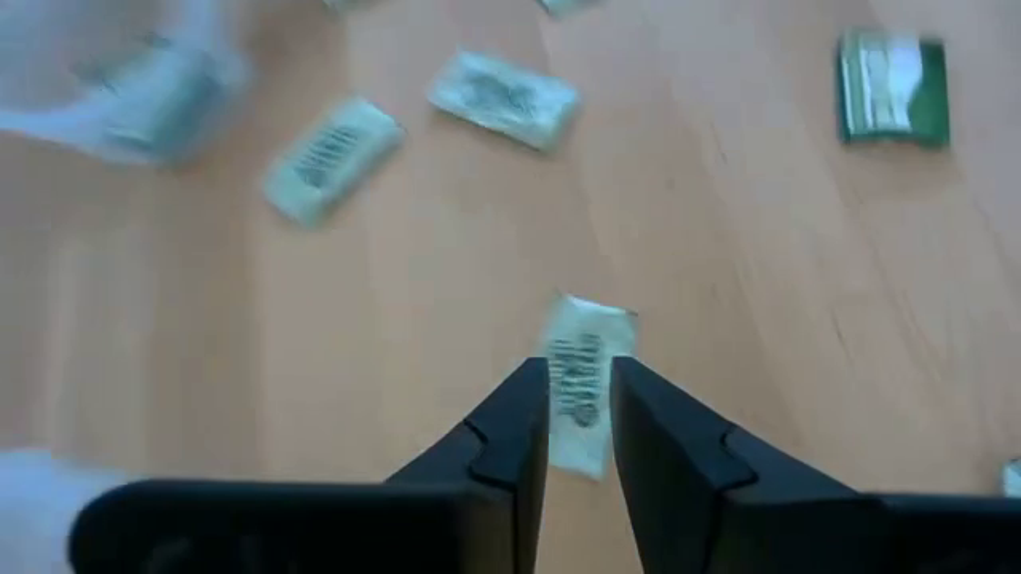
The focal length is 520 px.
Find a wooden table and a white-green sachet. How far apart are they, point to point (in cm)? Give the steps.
Wooden table: pixel (718, 239), depth ~ 19.9 cm
White-green sachet: pixel (583, 383), depth ~ 18.7 cm
Difference across the image ~ 7.6 cm
Depth difference = 19.9 - 18.7 = 1.2 cm
Distance = sqrt(difference across the image**2 + depth difference**2) = sqrt(7.6**2 + 1.2**2) = 7.7 cm
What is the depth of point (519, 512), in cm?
6.3
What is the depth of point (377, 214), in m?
0.217
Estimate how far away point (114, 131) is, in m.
0.202
